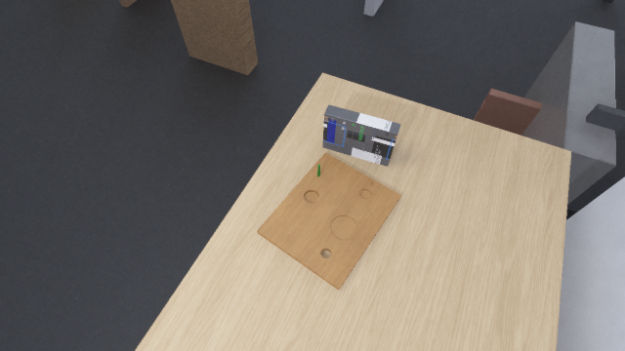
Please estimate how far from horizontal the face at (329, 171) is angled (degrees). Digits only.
0
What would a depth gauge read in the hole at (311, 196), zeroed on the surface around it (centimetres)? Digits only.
0.7
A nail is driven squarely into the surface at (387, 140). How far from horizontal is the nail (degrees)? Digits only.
0
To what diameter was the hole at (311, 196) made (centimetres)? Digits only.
2.9
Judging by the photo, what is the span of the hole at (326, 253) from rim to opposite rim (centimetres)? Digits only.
1.8
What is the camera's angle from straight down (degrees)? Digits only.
34
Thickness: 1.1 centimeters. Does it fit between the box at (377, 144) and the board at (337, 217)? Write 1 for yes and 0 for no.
1
